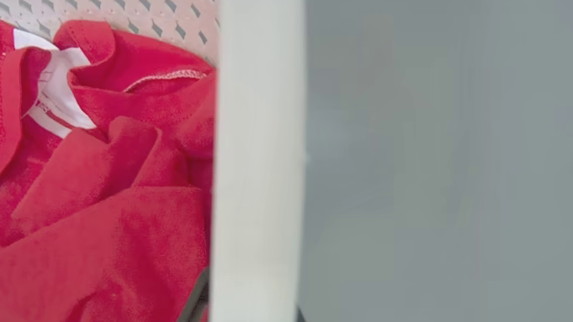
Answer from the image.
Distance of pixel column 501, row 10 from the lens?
19.0 centimeters

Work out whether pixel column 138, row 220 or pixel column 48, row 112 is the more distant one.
pixel column 48, row 112

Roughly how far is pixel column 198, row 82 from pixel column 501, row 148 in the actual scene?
12.4 centimeters

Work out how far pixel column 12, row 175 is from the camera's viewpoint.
17.4 centimeters

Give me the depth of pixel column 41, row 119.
18.3 centimeters

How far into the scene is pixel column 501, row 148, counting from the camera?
17.6 centimeters

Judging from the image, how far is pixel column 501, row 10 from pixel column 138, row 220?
16.9 centimeters

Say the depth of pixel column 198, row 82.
17.5 centimeters

